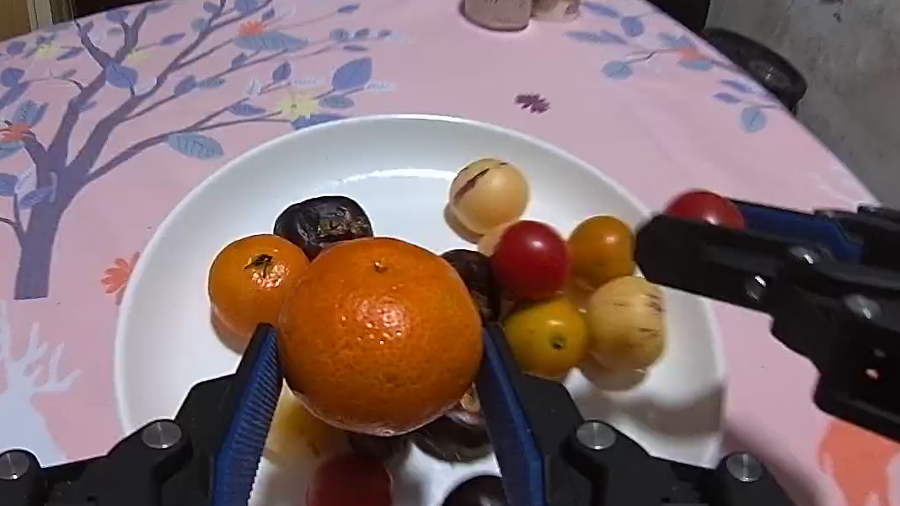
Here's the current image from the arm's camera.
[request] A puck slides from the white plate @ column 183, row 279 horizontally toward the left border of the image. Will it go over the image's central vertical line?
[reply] no
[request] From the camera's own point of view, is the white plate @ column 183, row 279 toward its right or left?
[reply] left
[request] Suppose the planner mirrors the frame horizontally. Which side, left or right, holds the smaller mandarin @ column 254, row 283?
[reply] right
